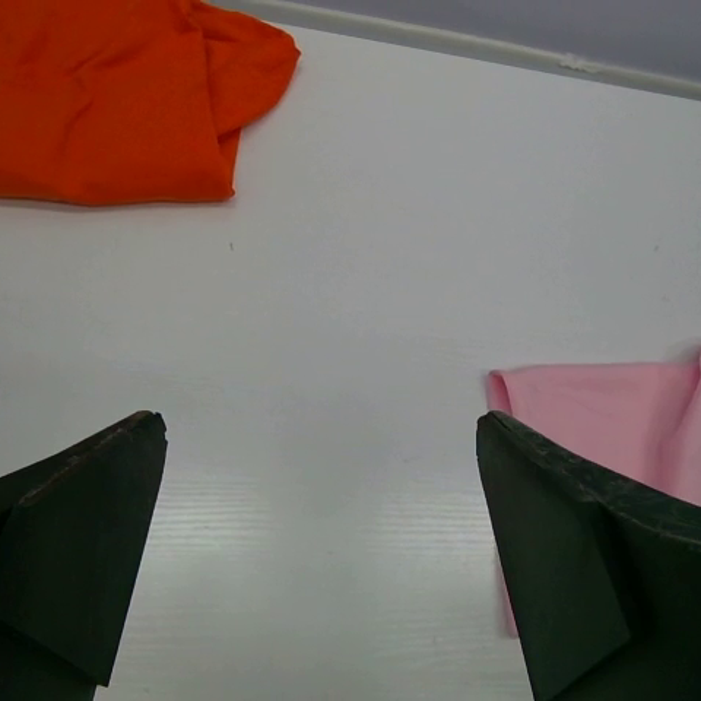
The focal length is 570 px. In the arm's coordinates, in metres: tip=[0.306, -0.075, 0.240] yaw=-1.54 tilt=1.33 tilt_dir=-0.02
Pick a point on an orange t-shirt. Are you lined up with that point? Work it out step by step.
Orange t-shirt: at (79, 101)
Where the gripper would land if it went straight down: (270, 539)
Gap right in the picture ≈ -0.155 m
Gap up in the picture ≈ 0.297 m
Picture right, in the arm's axes = (cos(yaw), sin(yaw)) = (cos(-1.54), sin(-1.54)) = (0.031, -1.000)
Picture up, in the arm's axes = (-sin(yaw), cos(yaw)) = (1.000, 0.031)
Move = gap right · picture right + gap up · picture up = -0.155 · (0.031, -1.000) + 0.297 · (1.000, 0.031) = (0.292, 0.164) m
Target = tip + move = (0.306, -0.075) + (0.292, 0.164) = (0.598, 0.089) m
Distance to move = √(0.292² + 0.164²) = 0.335 m
Lined up (within 0.02 m)? 0.335 ≥ 0.02, so no
